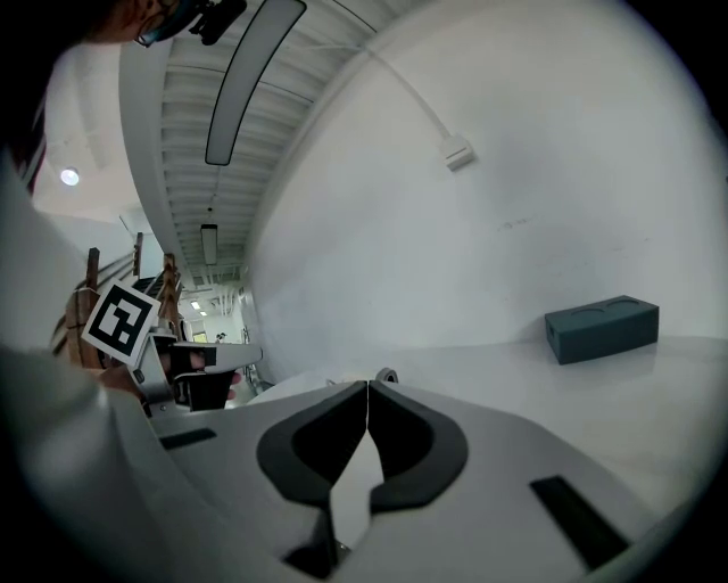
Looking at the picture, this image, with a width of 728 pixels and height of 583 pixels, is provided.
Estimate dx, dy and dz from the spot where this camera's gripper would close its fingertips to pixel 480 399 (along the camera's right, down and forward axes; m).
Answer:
(0.214, 0.139, 0.141)

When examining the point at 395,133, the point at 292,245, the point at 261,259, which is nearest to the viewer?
the point at 395,133

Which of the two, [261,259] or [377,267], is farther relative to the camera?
[261,259]

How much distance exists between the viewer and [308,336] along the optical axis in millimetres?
1217

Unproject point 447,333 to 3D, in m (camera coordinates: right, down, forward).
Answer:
(0.268, 0.132, 0.525)

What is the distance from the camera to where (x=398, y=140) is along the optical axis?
0.534 m

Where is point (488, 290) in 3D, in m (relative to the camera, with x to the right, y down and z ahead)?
(0.346, -0.006, 0.425)

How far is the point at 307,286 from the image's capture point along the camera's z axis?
1.128 metres

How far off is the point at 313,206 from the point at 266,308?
4.974ft

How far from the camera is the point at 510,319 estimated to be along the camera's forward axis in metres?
0.390

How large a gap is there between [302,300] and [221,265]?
2.789m

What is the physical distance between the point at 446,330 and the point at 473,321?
95 millimetres

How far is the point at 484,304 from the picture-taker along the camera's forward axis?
1.438 feet

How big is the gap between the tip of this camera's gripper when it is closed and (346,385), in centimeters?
1.0

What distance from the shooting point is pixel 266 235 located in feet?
5.576

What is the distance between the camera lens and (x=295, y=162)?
3.669ft

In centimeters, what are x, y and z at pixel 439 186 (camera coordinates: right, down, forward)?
(23.6, -34.2, 47.4)

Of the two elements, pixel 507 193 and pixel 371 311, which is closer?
pixel 507 193

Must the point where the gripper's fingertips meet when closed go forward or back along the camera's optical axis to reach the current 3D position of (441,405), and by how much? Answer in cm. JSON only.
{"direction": "back", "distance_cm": 3.5}

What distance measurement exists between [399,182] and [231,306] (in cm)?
565.5

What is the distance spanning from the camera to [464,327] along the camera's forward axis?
0.484 metres

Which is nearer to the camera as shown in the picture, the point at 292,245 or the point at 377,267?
the point at 377,267

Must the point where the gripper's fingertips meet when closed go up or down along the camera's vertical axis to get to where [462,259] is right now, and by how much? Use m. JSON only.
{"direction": "up", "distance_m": 0.154}

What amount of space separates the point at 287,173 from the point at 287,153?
0.803 feet

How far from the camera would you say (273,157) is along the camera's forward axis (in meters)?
1.349

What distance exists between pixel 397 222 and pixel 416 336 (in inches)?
16.74

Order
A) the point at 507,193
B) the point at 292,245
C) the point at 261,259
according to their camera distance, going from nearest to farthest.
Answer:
the point at 507,193 → the point at 292,245 → the point at 261,259
